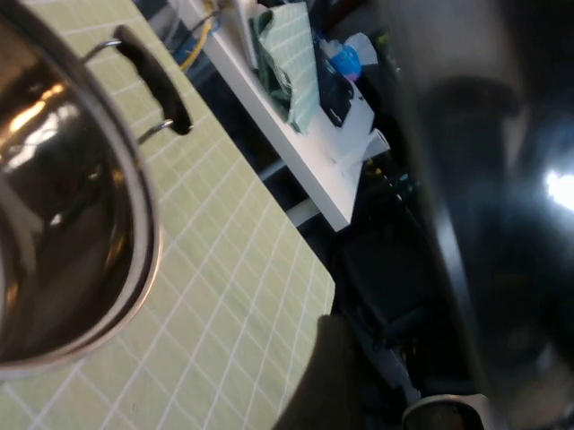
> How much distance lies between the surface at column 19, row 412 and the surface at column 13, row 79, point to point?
0.213 m
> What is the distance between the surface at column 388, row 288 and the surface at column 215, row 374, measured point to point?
1.583 m
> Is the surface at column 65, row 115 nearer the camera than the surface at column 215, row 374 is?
Yes
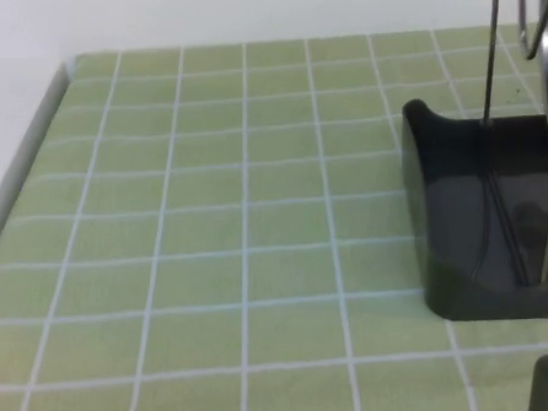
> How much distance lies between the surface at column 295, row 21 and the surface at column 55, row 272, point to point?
0.280 m
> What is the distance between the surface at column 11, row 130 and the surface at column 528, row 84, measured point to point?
0.345 m
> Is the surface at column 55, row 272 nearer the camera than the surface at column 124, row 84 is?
Yes
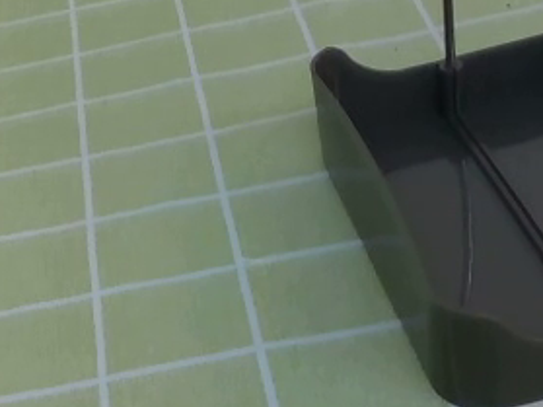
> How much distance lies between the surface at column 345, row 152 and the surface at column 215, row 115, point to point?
0.077 m
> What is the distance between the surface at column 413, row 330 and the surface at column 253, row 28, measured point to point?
0.198 m
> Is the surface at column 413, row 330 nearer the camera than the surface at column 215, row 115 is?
Yes
